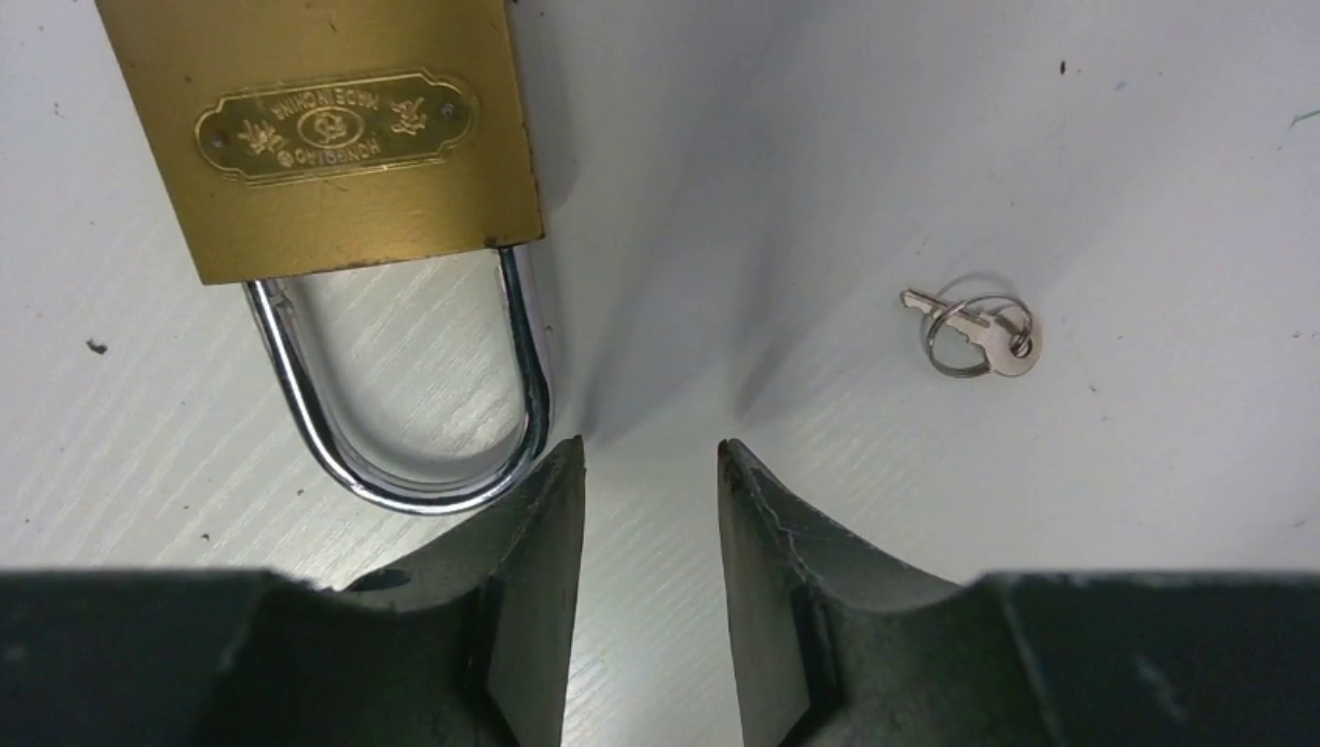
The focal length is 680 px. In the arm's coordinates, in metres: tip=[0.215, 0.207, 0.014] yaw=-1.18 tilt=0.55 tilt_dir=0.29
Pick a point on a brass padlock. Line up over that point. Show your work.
Brass padlock: at (332, 108)
Where the gripper would land: (647, 436)
Offset right in the picture ≈ -0.054 m
Offset up in the picture ≈ 0.070 m
Picture right, in the arm's axes = (cos(yaw), sin(yaw)) = (cos(-1.18), sin(-1.18)) = (0.381, -0.925)
Picture up, in the arm's axes = (-sin(yaw), cos(yaw)) = (0.925, 0.381)
Move = offset right × picture right + offset up × picture up = -0.054 × (0.381, -0.925) + 0.070 × (0.925, 0.381) = (0.044, 0.077) m
Goal = tip + move = (0.215, 0.207) + (0.044, 0.077) = (0.259, 0.284) m
Length of the move = √(0.044² + 0.077²) = 0.089 m
Lined up before moving (within 0.02 m)? 0.089 ≥ 0.02, so no
